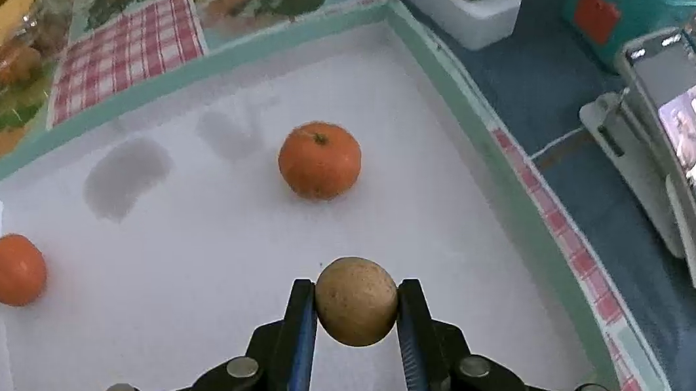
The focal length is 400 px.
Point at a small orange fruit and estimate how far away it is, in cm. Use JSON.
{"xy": [319, 160], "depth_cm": 17.0}
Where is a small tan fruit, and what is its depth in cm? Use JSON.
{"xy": [355, 295], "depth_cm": 10.7}
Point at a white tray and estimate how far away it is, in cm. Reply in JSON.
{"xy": [162, 293], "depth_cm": 17.2}
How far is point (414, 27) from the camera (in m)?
0.20
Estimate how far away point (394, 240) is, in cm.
18.1
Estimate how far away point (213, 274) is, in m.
0.18
